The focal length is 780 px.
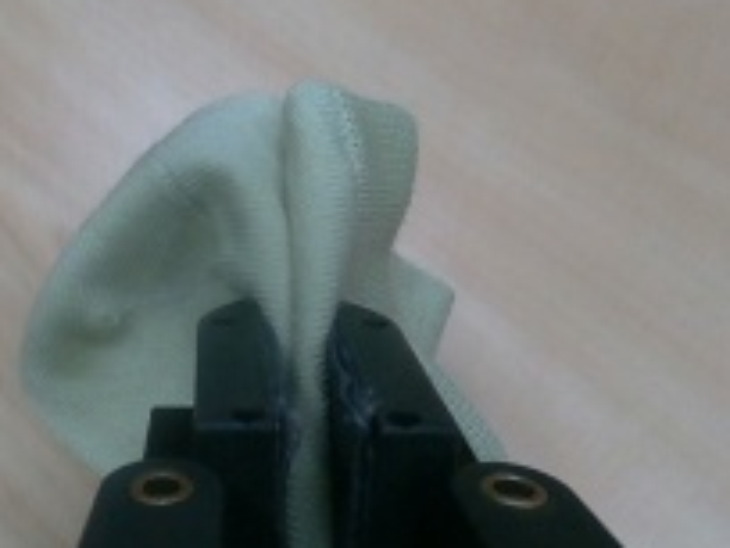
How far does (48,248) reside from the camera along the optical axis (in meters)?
0.173

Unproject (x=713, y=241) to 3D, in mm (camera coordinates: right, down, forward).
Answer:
(86, -7, 217)

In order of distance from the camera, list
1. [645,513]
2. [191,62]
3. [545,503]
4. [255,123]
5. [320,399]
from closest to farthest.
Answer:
[545,503]
[320,399]
[255,123]
[645,513]
[191,62]

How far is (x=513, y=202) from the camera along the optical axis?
0.209m

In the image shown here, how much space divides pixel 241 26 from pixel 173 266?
0.130m

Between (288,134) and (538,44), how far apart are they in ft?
0.480

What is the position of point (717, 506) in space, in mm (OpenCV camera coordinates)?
(74, 50, 181)

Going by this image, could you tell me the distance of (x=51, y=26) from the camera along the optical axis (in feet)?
0.673

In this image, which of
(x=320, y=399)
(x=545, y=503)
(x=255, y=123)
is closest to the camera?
(x=545, y=503)

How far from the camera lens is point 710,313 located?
0.206 meters

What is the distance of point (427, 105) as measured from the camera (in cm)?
21.9

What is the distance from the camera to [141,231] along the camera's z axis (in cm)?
10.5

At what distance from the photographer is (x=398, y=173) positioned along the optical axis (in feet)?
0.389

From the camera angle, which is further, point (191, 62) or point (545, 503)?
point (191, 62)

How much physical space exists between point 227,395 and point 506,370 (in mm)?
114

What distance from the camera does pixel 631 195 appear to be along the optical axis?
0.219 m

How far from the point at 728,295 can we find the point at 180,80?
0.147m

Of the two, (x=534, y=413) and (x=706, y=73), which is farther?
(x=706, y=73)

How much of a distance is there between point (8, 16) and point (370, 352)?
16.9 centimetres

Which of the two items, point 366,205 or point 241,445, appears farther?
point 366,205

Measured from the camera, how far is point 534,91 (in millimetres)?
230

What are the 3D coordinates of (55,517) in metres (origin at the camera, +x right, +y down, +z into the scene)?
(-0.061, 0.048, 0.143)

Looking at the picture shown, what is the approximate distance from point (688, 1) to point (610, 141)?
0.066 meters
